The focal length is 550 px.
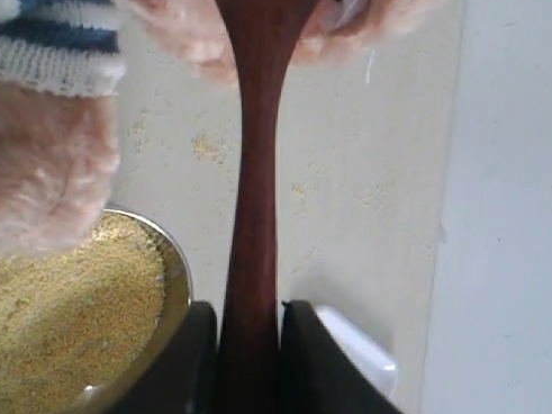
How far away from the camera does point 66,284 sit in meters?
0.292

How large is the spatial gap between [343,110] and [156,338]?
9.79 inches

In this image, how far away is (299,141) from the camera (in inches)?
17.59

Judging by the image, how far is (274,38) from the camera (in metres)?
0.124

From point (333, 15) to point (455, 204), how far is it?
481 mm

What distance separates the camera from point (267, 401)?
0.099 metres

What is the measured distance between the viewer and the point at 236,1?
0.126 m

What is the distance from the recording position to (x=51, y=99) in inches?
5.90

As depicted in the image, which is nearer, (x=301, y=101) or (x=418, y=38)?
(x=301, y=101)

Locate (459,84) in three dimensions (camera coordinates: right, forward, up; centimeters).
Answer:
(18.9, 58.2, 12.6)

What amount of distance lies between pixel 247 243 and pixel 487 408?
1.981ft

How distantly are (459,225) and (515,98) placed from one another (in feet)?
0.475

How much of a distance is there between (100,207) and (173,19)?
6.4cm

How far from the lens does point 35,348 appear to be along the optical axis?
0.302 metres

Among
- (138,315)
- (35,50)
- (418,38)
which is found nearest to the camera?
(35,50)

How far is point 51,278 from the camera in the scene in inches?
10.98

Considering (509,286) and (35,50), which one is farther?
(509,286)

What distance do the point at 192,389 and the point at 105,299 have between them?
0.260 meters

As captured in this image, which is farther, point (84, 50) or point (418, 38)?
point (418, 38)

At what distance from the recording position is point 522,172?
54.8cm

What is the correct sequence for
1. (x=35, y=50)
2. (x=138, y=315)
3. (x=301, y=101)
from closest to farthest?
1. (x=35, y=50)
2. (x=138, y=315)
3. (x=301, y=101)

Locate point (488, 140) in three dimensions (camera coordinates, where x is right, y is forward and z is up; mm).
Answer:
(213, 568, 67)

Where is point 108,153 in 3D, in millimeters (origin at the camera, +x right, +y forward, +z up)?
(-49, 161, 16)
